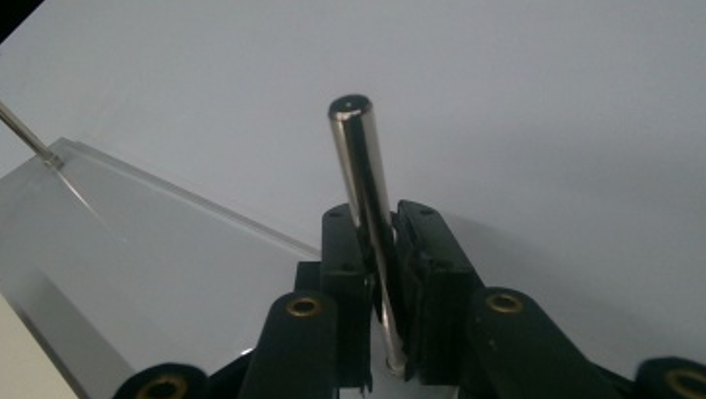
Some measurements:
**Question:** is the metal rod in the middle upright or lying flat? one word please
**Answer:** upright

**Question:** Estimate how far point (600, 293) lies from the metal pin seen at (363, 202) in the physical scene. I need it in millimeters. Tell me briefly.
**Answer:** Around 64 millimetres, point to point.

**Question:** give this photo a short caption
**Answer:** black gripper jaws around a metal rod

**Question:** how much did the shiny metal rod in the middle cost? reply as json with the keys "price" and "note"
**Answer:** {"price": null, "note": "can't tell the price from a photo"}

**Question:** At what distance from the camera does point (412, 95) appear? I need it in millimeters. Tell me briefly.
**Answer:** Roughly 151 millimetres from the viewpoint.

